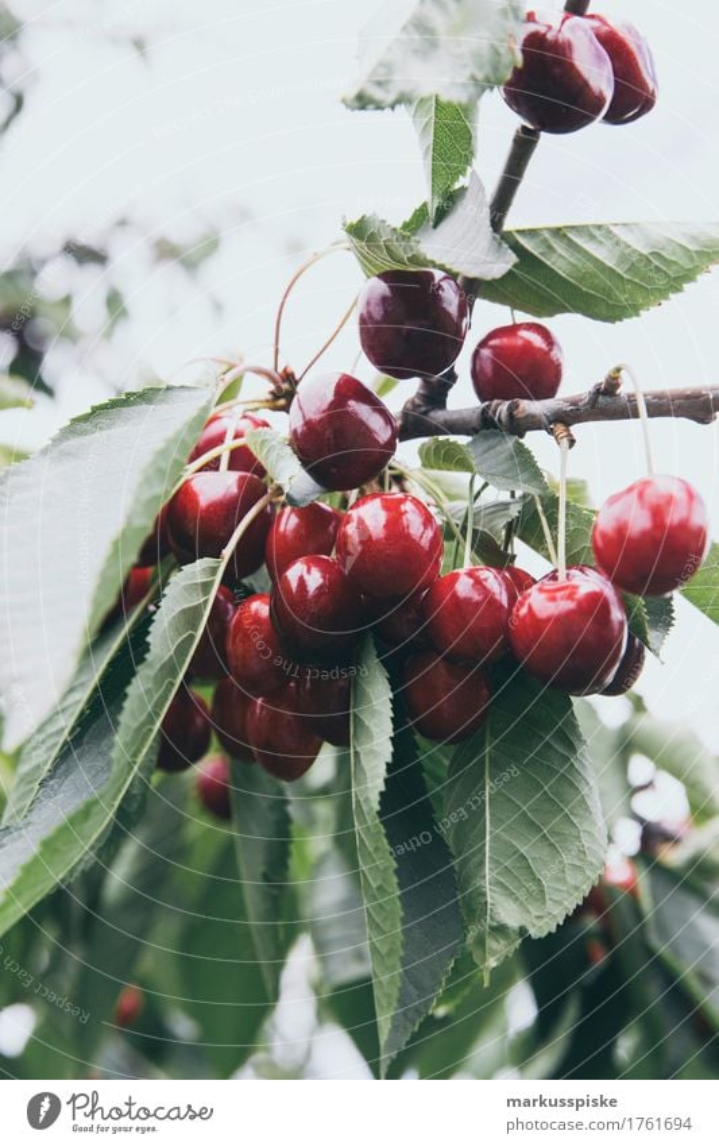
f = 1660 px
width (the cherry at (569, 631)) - 0.023 meters
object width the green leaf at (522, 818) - 0.031 meters
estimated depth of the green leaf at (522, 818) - 0.329 meters
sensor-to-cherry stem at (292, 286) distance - 0.364 meters
